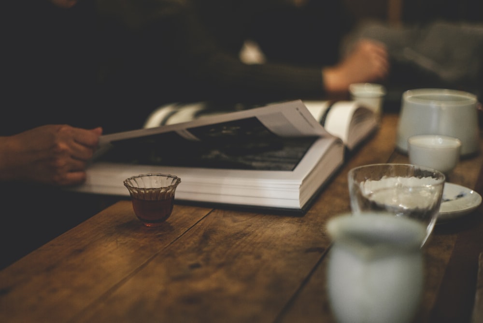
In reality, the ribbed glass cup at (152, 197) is 0.05 m wide.
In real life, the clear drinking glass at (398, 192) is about 0.09 m long.
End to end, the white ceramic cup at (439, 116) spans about 0.10 m.
